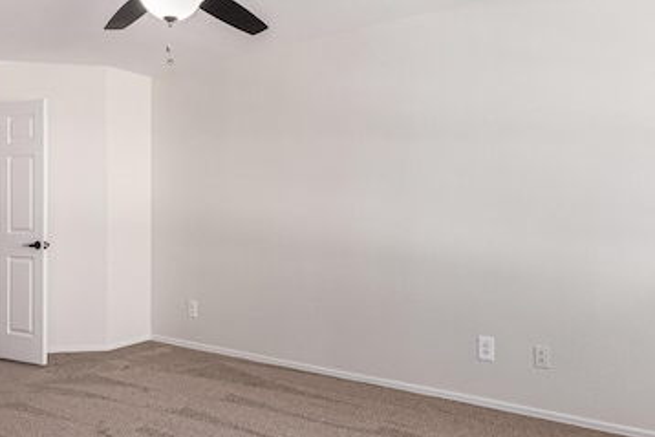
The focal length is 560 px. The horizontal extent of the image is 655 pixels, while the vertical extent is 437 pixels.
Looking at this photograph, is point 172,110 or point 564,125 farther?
point 172,110

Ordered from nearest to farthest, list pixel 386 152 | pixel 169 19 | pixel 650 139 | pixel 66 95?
pixel 169 19, pixel 650 139, pixel 386 152, pixel 66 95

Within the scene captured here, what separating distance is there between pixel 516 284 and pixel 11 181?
3.63 m

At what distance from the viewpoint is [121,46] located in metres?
3.93

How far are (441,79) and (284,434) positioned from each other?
87.5 inches

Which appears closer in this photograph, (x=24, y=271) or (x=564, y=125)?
(x=564, y=125)

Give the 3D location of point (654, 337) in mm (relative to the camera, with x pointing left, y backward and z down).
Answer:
(-1579, -2928, 576)

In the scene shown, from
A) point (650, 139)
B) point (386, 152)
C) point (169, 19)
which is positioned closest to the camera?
point (169, 19)

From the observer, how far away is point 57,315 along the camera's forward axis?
172 inches

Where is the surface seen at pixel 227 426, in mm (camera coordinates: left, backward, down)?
(531, -2945, 1087)

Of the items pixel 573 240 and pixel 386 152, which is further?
pixel 386 152

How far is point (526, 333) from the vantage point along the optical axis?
3.25 meters

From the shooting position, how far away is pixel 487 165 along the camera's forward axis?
333 cm

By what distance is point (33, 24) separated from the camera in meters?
3.41

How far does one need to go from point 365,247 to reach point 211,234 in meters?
1.39

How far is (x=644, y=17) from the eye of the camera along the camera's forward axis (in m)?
2.90

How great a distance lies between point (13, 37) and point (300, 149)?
2128 mm

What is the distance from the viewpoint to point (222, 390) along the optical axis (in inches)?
139

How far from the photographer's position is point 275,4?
3.23 meters

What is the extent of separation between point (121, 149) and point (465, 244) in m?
2.90

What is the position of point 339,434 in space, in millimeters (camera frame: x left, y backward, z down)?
(-48, -2912, 1091)

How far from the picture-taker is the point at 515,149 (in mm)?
3252

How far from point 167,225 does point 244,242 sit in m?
0.87
